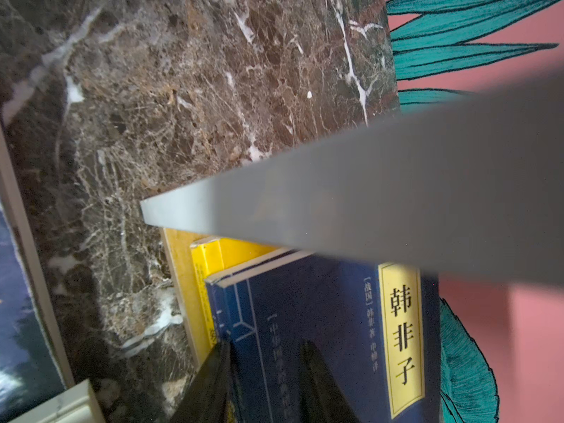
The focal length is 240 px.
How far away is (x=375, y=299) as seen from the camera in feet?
0.430

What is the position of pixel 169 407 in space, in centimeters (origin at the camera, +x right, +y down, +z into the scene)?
(-6.8, 11.0, 13.3)

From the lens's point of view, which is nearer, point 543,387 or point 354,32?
point 354,32

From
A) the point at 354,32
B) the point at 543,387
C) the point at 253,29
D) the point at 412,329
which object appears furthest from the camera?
the point at 543,387

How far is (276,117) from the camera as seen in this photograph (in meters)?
0.196

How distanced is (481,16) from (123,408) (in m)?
0.436

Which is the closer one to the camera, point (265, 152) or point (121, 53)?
point (121, 53)

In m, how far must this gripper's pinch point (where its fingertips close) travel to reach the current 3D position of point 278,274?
0.030

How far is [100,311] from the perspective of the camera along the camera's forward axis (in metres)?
0.114

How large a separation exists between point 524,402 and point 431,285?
1.099 ft

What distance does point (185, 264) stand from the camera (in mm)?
108

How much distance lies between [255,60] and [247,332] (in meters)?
0.179

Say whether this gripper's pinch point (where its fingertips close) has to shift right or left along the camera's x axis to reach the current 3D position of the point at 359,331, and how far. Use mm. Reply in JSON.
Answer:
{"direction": "right", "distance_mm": 48}

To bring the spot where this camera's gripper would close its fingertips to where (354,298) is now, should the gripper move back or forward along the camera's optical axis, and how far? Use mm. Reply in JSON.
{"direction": "forward", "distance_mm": 30}

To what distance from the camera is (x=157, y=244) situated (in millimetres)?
134

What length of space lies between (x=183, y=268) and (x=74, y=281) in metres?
0.056

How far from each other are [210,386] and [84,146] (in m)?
0.122

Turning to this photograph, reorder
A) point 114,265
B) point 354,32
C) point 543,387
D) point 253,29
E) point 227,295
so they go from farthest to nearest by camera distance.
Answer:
1. point 543,387
2. point 354,32
3. point 253,29
4. point 114,265
5. point 227,295

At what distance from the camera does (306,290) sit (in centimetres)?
10.6

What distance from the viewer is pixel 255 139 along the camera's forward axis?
182mm

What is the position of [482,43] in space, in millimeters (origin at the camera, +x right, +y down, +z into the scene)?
(208, -165, 274)

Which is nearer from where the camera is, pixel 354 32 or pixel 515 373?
pixel 354 32

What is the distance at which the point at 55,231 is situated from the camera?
103mm

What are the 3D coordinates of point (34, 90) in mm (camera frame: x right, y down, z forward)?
(-114, -52, 102)

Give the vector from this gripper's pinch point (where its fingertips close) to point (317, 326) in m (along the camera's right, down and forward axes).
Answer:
(0.025, -0.004, 0.017)

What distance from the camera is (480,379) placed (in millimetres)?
355

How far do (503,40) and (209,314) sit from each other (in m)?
0.363
